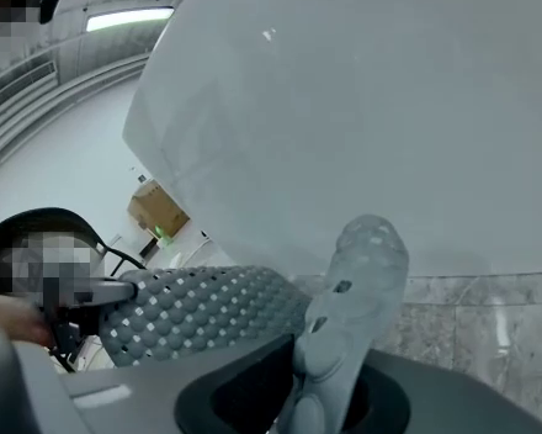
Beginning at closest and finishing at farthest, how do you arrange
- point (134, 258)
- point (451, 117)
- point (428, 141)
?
1. point (451, 117)
2. point (428, 141)
3. point (134, 258)

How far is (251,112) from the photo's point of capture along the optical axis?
0.248 meters

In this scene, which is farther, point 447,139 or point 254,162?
point 254,162

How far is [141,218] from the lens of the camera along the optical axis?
7.614ft

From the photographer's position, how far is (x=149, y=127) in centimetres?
37.5

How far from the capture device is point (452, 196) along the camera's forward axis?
0.554 ft

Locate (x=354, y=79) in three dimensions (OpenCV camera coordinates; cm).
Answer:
(8.0, -14.7, 16.2)

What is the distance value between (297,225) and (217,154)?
19.6cm

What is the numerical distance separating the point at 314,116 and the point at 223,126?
0.148 meters

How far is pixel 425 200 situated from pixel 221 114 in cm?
31.6

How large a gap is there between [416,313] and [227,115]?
1.485ft

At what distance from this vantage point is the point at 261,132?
262 millimetres

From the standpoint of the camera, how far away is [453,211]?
0.177 meters

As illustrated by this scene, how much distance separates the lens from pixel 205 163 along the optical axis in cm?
36.6

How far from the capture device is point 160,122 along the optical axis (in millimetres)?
348

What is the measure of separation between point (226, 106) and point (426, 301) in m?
0.463

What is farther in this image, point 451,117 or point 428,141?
point 428,141

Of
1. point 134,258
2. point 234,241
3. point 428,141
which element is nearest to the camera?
point 428,141

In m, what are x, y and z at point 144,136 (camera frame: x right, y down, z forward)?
(-0.304, -0.199, 0.405)

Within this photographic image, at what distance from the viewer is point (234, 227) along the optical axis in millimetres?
477

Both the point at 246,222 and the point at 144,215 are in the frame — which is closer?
the point at 246,222

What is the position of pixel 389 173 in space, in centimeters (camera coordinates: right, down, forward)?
(14.6, -5.9, 20.3)

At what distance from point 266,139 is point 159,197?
2.298 m
